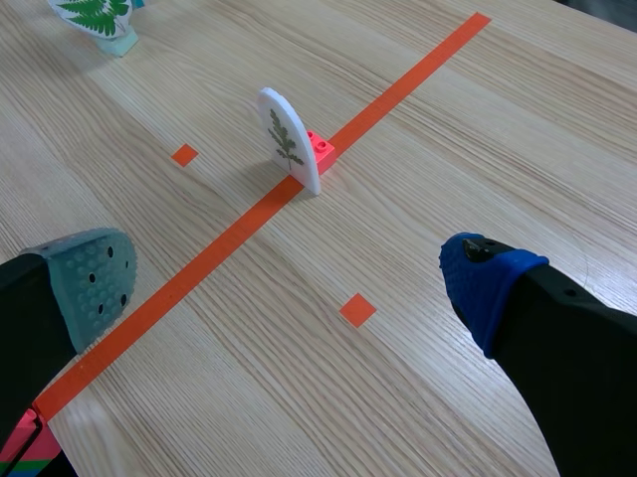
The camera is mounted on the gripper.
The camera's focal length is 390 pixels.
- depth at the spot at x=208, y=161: 365mm
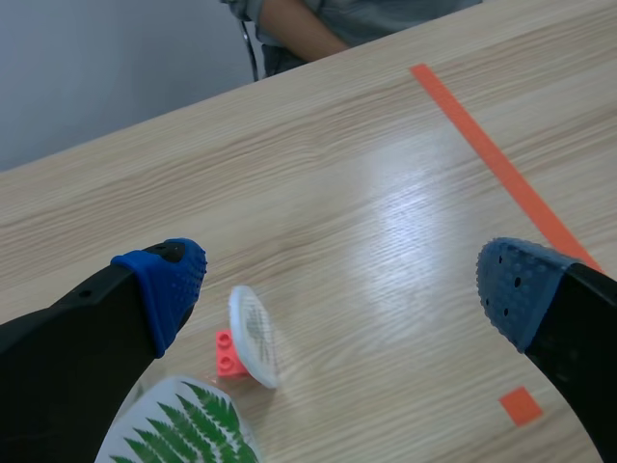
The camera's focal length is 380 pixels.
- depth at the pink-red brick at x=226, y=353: 269mm
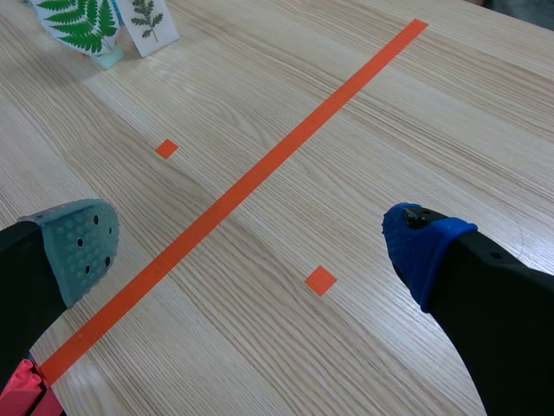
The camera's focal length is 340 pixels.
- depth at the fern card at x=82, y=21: 394mm
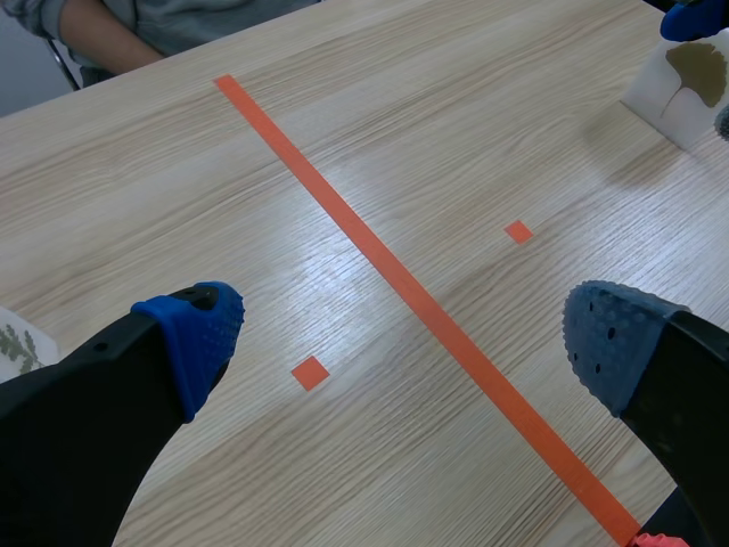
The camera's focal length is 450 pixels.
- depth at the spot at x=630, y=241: 392mm
